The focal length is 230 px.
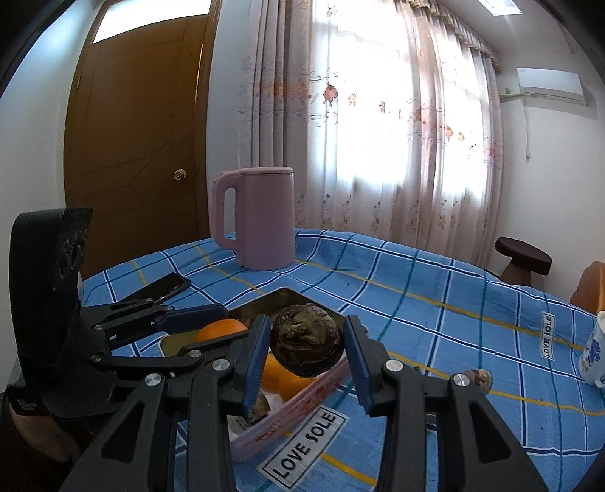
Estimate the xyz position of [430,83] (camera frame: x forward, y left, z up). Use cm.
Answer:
(104.9, -84.7, 119.5)

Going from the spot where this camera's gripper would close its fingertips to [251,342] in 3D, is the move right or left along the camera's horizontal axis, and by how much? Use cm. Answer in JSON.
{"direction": "left", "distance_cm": 2.4}

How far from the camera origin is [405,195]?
52.22 inches

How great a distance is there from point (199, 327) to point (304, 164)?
3.381 feet

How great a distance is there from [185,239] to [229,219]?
0.279 m

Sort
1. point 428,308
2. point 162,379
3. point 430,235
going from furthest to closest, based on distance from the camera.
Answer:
point 430,235, point 428,308, point 162,379

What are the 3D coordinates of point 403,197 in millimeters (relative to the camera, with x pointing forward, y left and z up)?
(1346, -624, 399)

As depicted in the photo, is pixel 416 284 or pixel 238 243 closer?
pixel 416 284

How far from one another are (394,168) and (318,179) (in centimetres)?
51.7

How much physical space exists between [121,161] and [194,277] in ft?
2.725

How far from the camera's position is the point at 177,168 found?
36.77 inches

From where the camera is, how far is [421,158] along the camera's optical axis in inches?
47.21

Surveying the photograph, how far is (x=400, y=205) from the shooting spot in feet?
4.478

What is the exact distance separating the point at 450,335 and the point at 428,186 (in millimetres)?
1363

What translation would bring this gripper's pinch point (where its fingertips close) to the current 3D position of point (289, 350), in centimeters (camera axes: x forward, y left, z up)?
(-2.0, 0.9, -0.8)

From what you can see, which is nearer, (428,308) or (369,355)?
(369,355)

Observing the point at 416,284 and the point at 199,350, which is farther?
the point at 416,284

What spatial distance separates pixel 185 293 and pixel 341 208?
992 millimetres

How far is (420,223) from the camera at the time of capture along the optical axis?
141.6 cm

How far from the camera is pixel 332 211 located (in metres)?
1.187

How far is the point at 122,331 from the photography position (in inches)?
4.74

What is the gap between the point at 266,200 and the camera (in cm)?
45.2

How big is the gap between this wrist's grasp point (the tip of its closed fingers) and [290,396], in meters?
0.110

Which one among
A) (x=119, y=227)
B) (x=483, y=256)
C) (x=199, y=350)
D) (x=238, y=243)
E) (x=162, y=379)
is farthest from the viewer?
(x=483, y=256)

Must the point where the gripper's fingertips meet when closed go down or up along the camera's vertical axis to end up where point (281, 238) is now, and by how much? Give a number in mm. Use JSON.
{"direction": "up", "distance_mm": 84}

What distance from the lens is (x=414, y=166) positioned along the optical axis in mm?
1229

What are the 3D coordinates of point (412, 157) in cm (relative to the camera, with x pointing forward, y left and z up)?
(121.3, -66.0, 63.3)
